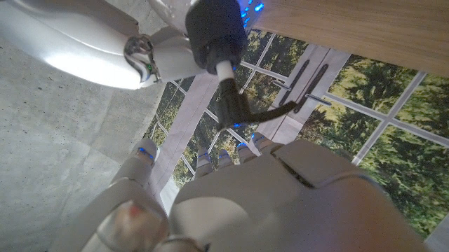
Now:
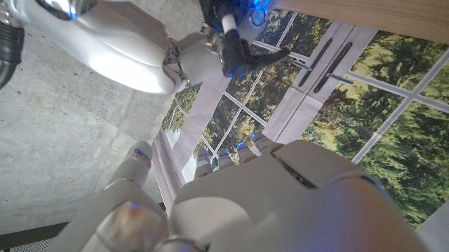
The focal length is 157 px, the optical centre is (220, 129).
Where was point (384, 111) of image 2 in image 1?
[363, 134]
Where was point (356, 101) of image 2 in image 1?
[335, 122]
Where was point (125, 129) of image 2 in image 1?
[99, 148]
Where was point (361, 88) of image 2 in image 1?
[339, 110]
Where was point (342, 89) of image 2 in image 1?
[320, 111]
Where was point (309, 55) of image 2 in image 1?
[287, 75]
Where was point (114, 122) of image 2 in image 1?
[86, 140]
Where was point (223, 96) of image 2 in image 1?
[204, 113]
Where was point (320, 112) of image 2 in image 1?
[300, 133]
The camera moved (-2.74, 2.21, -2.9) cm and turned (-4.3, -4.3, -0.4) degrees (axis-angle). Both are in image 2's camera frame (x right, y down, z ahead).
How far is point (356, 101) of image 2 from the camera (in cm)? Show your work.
Same point in image 1: (335, 122)
Lens distortion: small
Corrected for the turn = (335, 122) rotated by (4.3, 4.3, 0.4) degrees = (355, 110)
Disparity in y = 110 - 101 = 9 px, too small to triangulate
Estimated depth: about 35.1 cm
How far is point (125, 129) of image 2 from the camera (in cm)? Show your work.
Same point in image 1: (99, 148)
Lens distortion: small
Corrected for the turn = (99, 148) rotated by (4.3, 4.3, 0.4) degrees = (117, 135)
Disparity in x = 117 - 125 = -8 px, too small to triangulate
Estimated depth: about 94.5 cm
